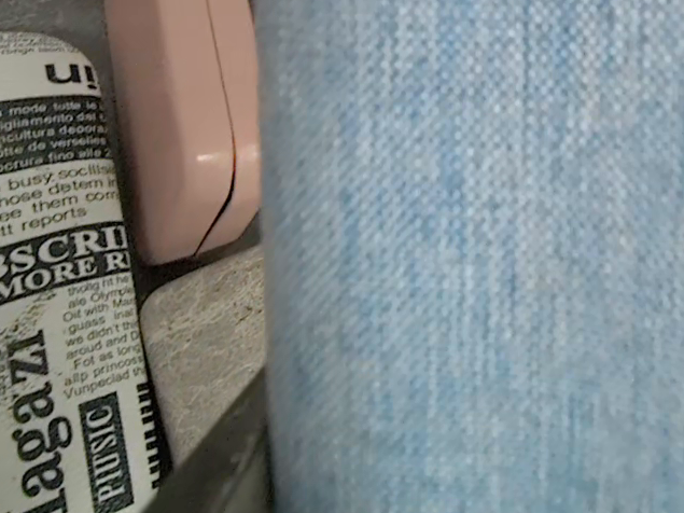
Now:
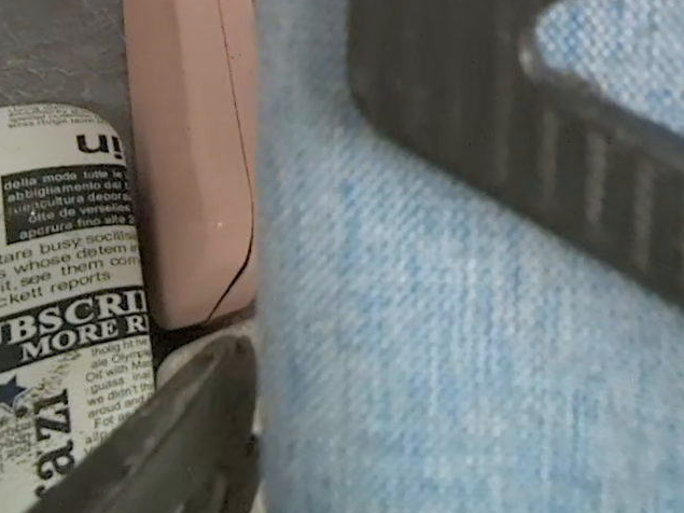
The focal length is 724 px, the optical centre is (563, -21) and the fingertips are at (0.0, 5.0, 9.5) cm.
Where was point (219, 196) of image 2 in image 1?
[199, 129]
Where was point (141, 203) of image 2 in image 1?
[118, 134]
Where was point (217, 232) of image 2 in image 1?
[198, 165]
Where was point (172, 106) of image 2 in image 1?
[148, 34]
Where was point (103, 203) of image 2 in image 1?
[77, 136]
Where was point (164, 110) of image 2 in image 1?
[139, 38]
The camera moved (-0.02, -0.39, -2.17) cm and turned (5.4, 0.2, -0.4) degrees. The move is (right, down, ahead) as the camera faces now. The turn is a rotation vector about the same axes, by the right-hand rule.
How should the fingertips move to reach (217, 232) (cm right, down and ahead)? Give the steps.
In image 1: (198, 165)
Lens distortion: small
Without the rotation = (198, 165) rotated by (-5.4, -0.2, 0.4) degrees = (182, 238)
Shift in x = 182 - 217 = -35 px
Pixels from centre = 182 - 563 = -381 px
Depth = (focal length · move right - pixels from centre · move ahead) / shift = (724 · (-0.02) - (-381) · (-2.17)) / (-35) = (-14.48 - 826.77) / (-35) = -841.25 / (-35) = 24.0 cm
Right of the camera ≈ -11.6 cm
Down from the camera ≈ 7.9 cm
From the fingertips = (right, down, depth) - fingertips = (-11.6, 7.9, 24.0) - (0.0, 5.0, 9.5) = (-11.6, 2.9, 14.5) cm
Between the fingers? no
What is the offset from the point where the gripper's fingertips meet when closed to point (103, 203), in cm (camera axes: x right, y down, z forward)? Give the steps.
In image 1: (77, 136)
Lens distortion: small
Without the rotation = (77, 136) rotated by (-5.4, -0.2, 0.4) degrees = (60, 206)
Shift in x = 60 - 103 = -43 px
Pixels from centre = 60 - 563 = -503 px
Depth = (focal length · move right - pixels from centre · move ahead) / shift = (724 · (-0.02) - (-503) · (-2.17)) / (-43) = (-14.48 - 1091.51) / (-43) = -1105.99 / (-43) = 25.7 cm
Right of the camera ≈ -16.4 cm
Down from the camera ≈ 7.4 cm
From the fingertips = (right, down, depth) - fingertips = (-16.4, 7.4, 25.7) - (0.0, 5.0, 9.5) = (-16.4, 2.4, 16.2) cm
Between the fingers? no
